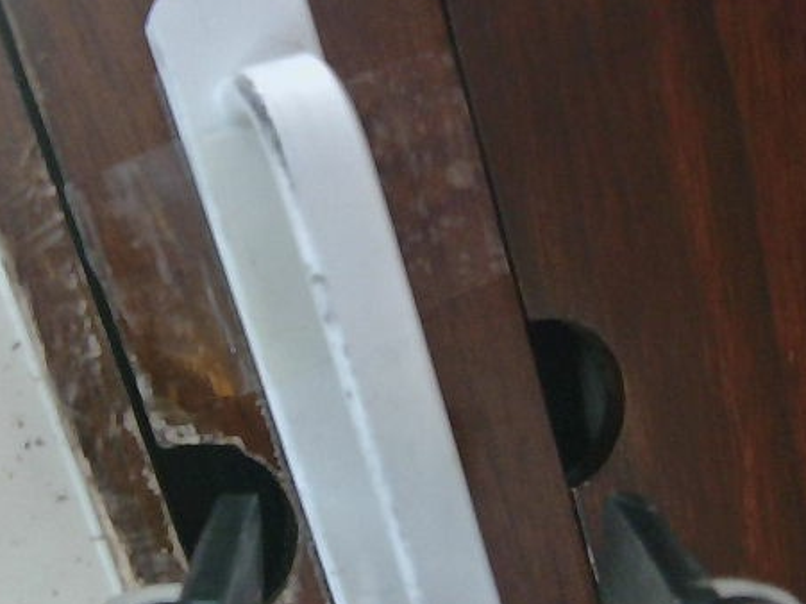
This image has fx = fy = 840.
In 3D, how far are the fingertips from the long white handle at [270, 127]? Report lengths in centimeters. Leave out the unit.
7.9
